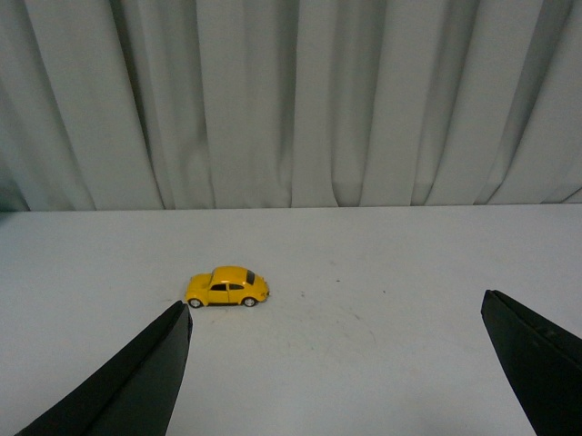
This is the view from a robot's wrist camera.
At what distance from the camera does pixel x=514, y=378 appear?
8.9 centimetres

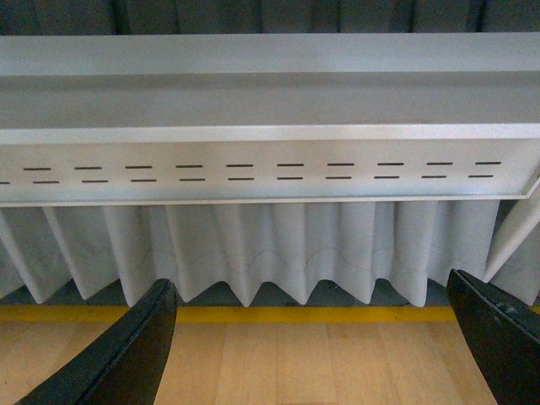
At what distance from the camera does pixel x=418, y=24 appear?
50.8 centimetres

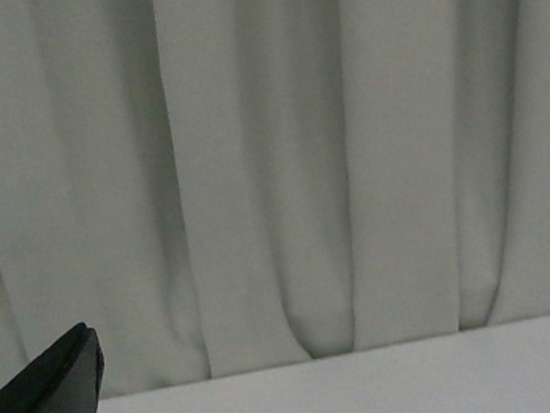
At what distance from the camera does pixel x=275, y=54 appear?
43.9 centimetres

